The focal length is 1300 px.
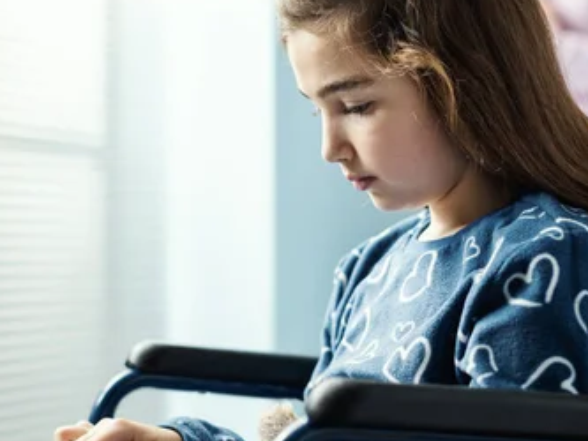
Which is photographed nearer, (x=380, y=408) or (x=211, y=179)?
(x=380, y=408)

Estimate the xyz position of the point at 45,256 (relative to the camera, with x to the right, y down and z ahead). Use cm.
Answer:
(-46, 7, 242)

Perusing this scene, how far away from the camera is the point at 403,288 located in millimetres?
1258

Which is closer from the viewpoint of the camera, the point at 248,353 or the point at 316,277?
the point at 248,353

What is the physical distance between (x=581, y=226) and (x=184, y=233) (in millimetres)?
1894

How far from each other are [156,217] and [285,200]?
0.30m

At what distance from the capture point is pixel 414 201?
1.23 metres

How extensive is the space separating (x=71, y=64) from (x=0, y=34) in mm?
273

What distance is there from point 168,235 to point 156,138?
0.22m

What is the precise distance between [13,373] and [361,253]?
41.7 inches

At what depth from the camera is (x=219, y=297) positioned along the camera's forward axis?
2925 millimetres

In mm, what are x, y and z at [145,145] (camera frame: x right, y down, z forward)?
(-319, -161, 2795)

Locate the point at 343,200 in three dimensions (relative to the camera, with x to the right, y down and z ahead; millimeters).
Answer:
(117, -48, 3069)

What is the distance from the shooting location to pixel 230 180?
294 centimetres

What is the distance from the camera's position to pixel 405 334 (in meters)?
1.18

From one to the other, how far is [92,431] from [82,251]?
1.44 metres

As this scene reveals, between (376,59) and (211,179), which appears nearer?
(376,59)

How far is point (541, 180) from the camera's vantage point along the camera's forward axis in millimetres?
1180

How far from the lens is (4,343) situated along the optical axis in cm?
227

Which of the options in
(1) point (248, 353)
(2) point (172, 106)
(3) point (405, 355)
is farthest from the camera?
(2) point (172, 106)

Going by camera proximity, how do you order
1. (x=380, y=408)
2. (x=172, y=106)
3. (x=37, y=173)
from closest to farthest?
(x=380, y=408)
(x=37, y=173)
(x=172, y=106)

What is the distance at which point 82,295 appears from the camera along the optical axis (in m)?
2.58

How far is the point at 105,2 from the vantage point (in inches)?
105
